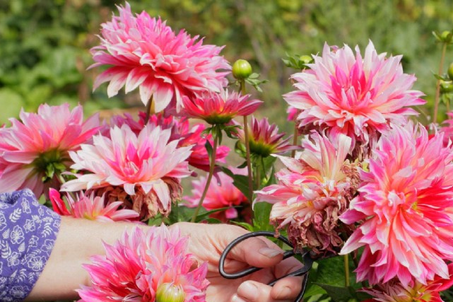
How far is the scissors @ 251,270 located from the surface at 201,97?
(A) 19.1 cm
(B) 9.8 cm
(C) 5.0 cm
(A) 19.1 cm
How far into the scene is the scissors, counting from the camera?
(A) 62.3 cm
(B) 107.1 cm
(B) 107.1 cm
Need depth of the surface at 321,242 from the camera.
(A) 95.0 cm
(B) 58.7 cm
(A) 95.0 cm
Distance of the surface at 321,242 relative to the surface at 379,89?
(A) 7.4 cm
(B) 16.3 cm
(B) 16.3 cm
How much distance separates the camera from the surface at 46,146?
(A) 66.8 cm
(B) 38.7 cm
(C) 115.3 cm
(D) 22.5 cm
(C) 115.3 cm
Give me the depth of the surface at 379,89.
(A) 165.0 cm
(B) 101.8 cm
(B) 101.8 cm
